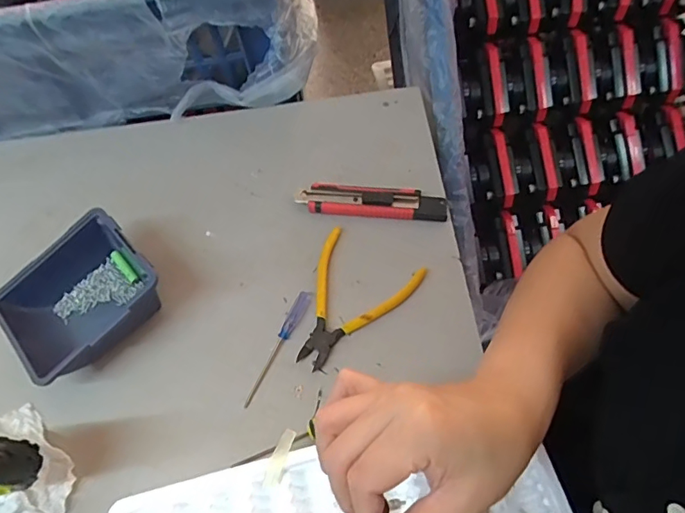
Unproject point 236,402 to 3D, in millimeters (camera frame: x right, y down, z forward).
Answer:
(-100, 138, 472)

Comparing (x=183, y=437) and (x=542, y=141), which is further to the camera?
(x=542, y=141)

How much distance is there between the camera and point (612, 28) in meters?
0.85

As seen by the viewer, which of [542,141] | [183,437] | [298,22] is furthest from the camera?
[542,141]

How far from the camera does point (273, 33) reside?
0.59 meters

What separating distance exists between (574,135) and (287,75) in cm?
55.0

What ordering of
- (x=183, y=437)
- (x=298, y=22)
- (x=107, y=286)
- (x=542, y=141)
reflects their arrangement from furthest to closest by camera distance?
1. (x=542, y=141)
2. (x=298, y=22)
3. (x=107, y=286)
4. (x=183, y=437)

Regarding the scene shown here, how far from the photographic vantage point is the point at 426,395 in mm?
256

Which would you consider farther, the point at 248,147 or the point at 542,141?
the point at 542,141

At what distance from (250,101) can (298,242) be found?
213 mm

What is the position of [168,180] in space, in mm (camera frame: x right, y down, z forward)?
(-206, -90, 595)

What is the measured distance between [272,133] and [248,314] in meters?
0.25

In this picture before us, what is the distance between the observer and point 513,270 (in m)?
0.91

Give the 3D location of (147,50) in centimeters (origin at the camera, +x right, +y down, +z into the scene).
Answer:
(-22.5, -23.7, 57.8)

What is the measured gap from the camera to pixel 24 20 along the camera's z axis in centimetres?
53.2

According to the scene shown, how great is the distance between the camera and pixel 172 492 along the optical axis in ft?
1.38

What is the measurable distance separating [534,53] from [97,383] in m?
0.83

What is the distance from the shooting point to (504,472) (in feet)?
0.83

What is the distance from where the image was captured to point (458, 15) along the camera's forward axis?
2.823 feet

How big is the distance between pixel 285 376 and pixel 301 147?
293mm

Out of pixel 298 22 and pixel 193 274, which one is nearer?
pixel 193 274

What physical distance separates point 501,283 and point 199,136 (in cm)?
55.8

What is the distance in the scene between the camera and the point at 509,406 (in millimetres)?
274
